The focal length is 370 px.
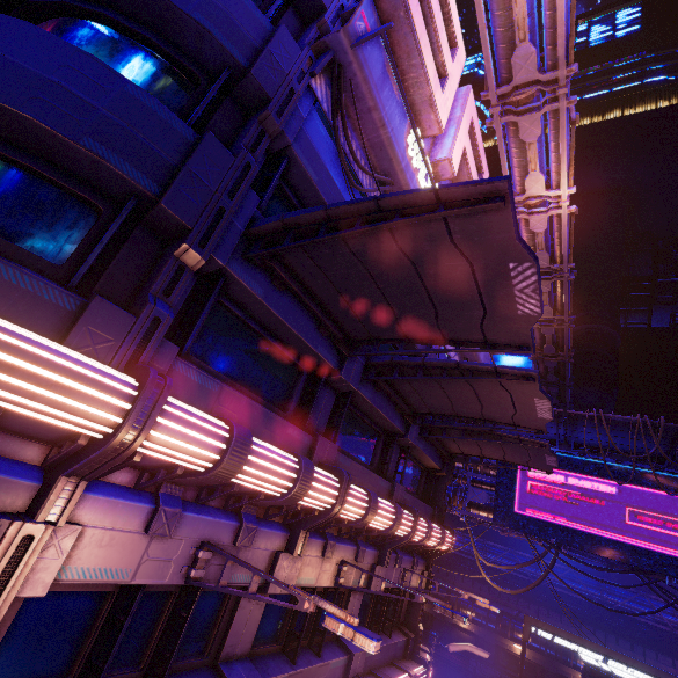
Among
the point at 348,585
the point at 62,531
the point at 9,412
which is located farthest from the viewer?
the point at 348,585

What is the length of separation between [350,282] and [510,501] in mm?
18488

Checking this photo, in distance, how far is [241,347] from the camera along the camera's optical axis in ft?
24.5

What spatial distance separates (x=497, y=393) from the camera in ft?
31.0

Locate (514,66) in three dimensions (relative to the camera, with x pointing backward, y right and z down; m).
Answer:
(-12.70, 5.95, -9.25)

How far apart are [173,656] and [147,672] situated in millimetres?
490

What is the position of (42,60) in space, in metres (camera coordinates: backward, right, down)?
(-4.73, -3.74, -3.51)

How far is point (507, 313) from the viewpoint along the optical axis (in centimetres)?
632

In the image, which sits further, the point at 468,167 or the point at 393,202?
the point at 468,167

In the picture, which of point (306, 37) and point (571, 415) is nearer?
point (306, 37)

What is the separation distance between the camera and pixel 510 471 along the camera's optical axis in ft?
66.1

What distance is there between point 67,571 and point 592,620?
44.9 meters

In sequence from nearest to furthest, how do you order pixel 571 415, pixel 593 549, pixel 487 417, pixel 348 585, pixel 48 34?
pixel 48 34 → pixel 348 585 → pixel 487 417 → pixel 571 415 → pixel 593 549

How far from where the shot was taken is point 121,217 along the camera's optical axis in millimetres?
4926

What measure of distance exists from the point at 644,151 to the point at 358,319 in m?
76.5

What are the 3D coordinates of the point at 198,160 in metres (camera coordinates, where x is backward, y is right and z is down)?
(-5.44, -2.04, -2.60)

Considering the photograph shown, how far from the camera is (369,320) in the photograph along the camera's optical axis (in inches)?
319

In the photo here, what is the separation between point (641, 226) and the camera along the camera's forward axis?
68.5 m

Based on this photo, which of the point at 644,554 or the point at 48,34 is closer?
the point at 48,34

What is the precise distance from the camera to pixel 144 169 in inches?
199

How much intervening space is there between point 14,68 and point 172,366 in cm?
411

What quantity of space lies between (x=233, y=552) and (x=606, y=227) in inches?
3145

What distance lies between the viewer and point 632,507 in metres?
17.2
